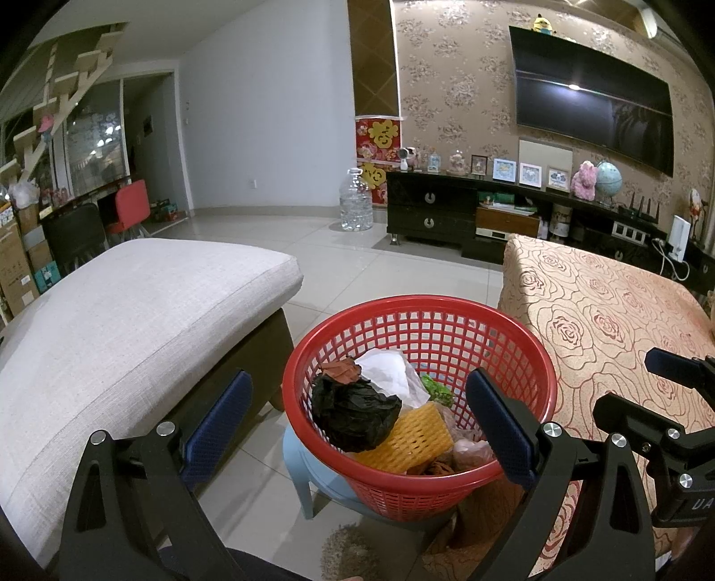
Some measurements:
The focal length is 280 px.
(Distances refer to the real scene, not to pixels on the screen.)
Operator: Let me check the distance from point (254, 126) to point (275, 82).
Robot: The actual distance between point (254, 126) and point (275, 82) is close to 0.48 meters.
Operator: depth from camera for point (362, 150)
Robot: The camera sees point (362, 150) at a depth of 1.80 meters.
Operator: Check whether point (275, 82) lies at a greater depth than point (162, 152). (Y/N)
Robot: N
Operator: Can you estimate how far point (362, 150) is from point (267, 147)?
Robot: The segment joining point (267, 147) and point (362, 150) has a length of 0.95 meters.
Operator: Point (267, 147) is further than point (477, 141) by how much?
Robot: Compared with point (477, 141), point (267, 147) is farther from the lens by 0.68 meters.
Operator: Say whether point (177, 271) is located less than 0.9 meters from the camera that shot this. (Y/N)
Robot: Y
Operator: How far is point (177, 271) to point (162, 152)?
Robot: Taking depth into account, point (177, 271) and point (162, 152) are 3.84 meters apart.
Operator: Point (254, 126) is how far from the camera?
Robot: Seen from the camera, point (254, 126) lies at a depth of 2.07 meters.
